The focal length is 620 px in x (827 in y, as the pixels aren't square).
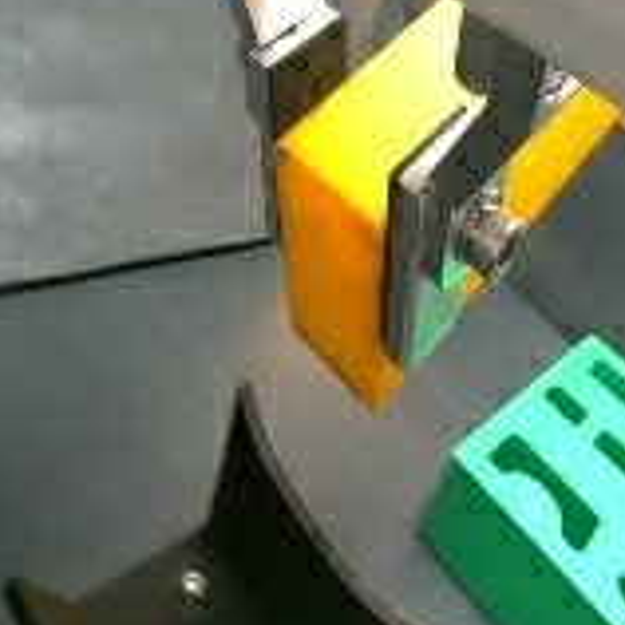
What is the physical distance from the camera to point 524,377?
521 millimetres

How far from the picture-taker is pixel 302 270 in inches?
6.06

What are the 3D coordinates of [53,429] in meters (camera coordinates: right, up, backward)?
(-0.134, -0.046, -0.320)

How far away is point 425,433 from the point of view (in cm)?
42.2

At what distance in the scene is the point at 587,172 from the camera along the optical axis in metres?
0.59

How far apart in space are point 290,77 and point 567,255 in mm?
520

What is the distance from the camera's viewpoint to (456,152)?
111mm

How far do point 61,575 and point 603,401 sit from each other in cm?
35.7

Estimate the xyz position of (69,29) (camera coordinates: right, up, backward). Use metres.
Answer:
(-0.160, 0.139, -0.422)

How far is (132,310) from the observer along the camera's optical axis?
40.5 cm

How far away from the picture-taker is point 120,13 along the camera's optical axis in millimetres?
451

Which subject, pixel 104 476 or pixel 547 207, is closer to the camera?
pixel 104 476

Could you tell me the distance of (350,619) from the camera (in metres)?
0.24

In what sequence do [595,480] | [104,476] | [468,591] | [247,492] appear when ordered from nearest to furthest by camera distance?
[247,492] → [104,476] → [468,591] → [595,480]

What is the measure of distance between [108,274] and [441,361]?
0.25 meters

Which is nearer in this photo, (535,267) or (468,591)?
(468,591)

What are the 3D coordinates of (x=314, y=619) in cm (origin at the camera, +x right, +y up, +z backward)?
(0.1, -9.8, -25.5)

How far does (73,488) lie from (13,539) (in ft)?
0.11

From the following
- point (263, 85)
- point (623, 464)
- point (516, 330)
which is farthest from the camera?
point (516, 330)

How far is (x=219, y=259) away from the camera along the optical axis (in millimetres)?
479

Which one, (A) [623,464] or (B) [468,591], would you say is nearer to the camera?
(B) [468,591]

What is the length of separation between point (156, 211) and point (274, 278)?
0.10 metres

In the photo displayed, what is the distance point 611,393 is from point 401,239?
417 mm
